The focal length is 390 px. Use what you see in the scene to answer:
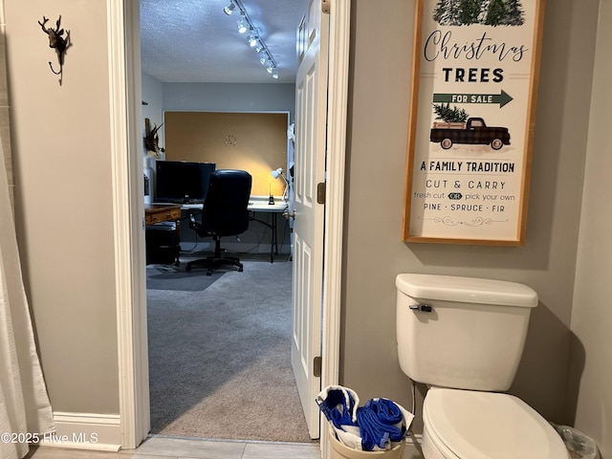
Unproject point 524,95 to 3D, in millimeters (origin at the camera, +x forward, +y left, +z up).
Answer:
(1384, -766, 471)

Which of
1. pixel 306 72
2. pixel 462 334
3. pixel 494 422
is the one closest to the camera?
pixel 494 422

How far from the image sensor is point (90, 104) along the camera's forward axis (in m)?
1.52

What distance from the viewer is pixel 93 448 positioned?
1620mm

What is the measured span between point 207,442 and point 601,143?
1.87 meters

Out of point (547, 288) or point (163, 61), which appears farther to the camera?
point (163, 61)

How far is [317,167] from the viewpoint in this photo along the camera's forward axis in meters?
1.57

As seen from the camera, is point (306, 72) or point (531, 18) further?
point (306, 72)

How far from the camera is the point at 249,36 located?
350cm

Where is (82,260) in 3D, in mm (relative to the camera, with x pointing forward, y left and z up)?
(1596, 902, -126)

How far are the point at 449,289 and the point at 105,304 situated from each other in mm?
1332

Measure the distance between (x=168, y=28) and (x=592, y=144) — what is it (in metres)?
3.28

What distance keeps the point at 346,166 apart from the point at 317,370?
0.85 metres

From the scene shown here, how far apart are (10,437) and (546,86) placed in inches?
91.5

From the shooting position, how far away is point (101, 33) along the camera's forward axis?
4.85 feet

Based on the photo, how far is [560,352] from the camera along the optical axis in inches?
59.2

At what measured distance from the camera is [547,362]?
1512mm

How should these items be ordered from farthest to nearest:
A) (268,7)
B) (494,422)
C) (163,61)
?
(163,61), (268,7), (494,422)

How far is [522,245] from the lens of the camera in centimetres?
144

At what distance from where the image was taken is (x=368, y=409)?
4.41 ft

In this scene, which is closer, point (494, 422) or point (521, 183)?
point (494, 422)

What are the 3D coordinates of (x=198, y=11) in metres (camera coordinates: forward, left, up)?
(3.04, 0.83, 1.68)

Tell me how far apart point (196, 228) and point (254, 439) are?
3106 millimetres
